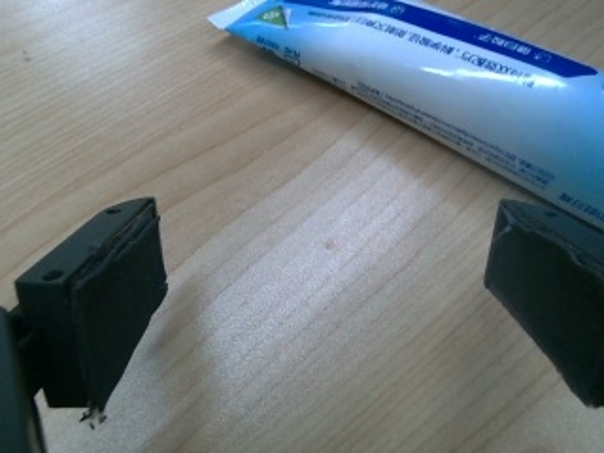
Prompt: From pixel (231, 223), how far is the toothpaste tube at (504, 85)? Report lengths in cm.
Response: 8.9 cm.

Prompt: How far is pixel (40, 319) from pixel (461, 82)? Report lengths in cm.
Response: 11.8 cm.

Prompt: From where this photo was taken, how far away is the toothpaste tube at (504, 85)? Report lengths in cm.
Response: 11.5 cm.

Prompt: Let me know whether pixel (231, 223) is farther from the camera than 20 cm. (yes/no)
Response: No.

